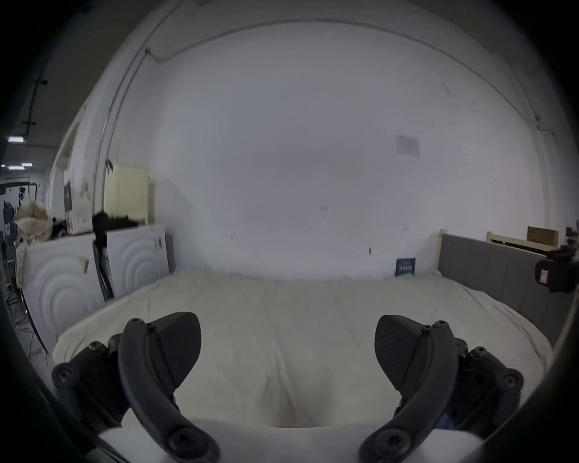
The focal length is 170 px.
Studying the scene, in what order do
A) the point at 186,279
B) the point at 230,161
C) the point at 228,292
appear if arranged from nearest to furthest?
1. the point at 228,292
2. the point at 186,279
3. the point at 230,161

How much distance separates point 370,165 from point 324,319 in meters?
1.024

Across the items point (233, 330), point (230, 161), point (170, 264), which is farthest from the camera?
point (170, 264)

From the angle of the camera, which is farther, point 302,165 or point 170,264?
point 170,264

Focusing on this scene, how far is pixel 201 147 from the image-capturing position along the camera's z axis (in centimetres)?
119.1

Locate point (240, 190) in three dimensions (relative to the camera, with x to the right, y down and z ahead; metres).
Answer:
(-0.359, -0.303, 1.190)

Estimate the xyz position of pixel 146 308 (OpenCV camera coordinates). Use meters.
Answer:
(-0.657, 0.349, 0.554)

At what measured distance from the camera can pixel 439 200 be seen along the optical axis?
39.92 inches

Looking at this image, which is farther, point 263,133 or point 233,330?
point 263,133

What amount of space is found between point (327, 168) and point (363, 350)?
1.054 meters

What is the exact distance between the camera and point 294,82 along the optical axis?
104.1 centimetres

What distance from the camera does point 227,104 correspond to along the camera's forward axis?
44.21 inches

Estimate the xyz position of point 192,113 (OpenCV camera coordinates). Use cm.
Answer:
(-89.7, -109.8, 116.5)

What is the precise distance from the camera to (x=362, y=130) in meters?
1.039

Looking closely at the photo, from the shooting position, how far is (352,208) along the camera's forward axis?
1.114 m

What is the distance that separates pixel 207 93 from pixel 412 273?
7.682 ft

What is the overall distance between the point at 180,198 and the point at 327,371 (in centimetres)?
152.6

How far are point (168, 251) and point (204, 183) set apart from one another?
0.737 meters

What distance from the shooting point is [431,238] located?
1053mm

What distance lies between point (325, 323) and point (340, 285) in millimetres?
407

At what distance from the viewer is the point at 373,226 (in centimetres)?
110.8

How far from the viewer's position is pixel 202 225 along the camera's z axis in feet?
4.120

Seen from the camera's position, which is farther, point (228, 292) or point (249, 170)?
point (249, 170)
